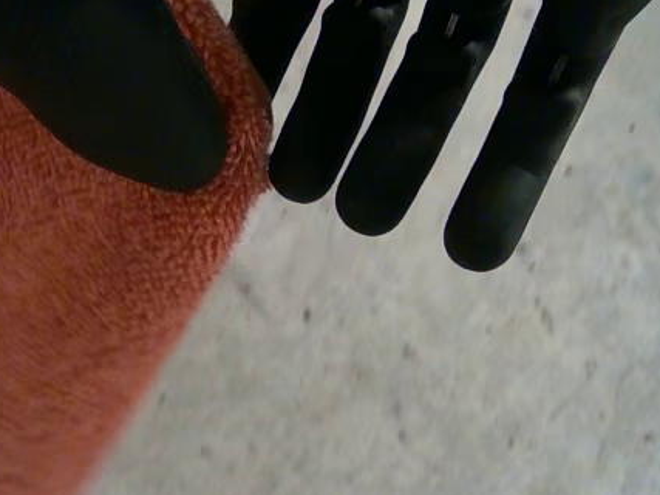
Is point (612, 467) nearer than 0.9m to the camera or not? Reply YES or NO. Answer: YES.
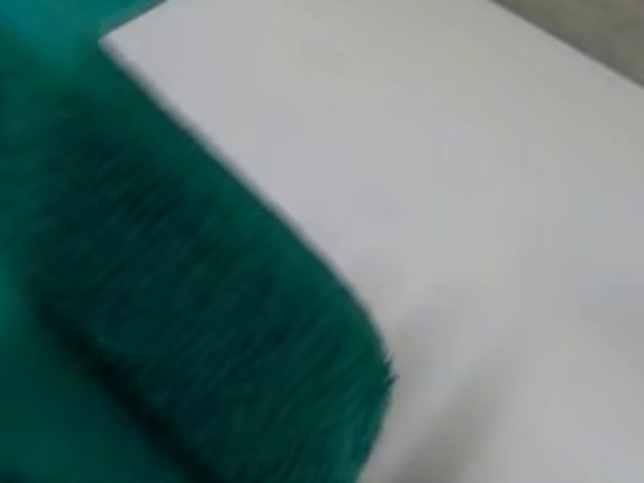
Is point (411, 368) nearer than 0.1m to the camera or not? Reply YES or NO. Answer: NO.
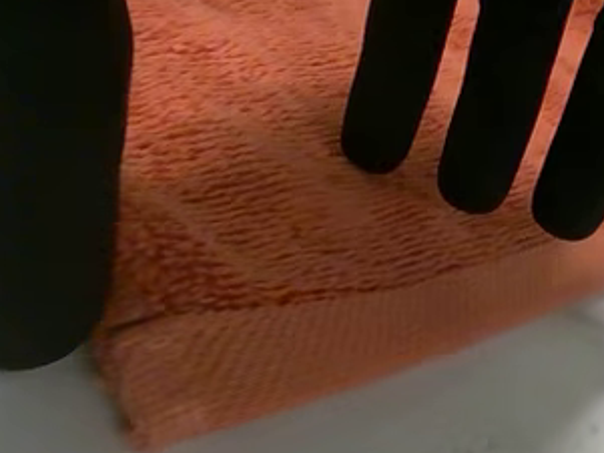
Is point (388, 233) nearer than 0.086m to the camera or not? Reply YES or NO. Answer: NO.
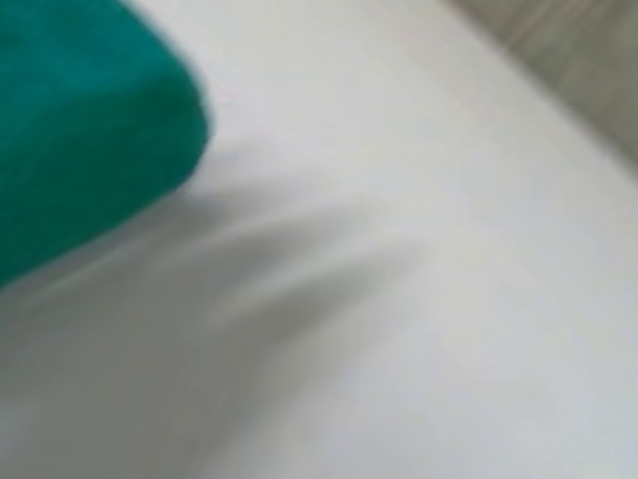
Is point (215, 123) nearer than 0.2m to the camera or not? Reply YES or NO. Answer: NO.
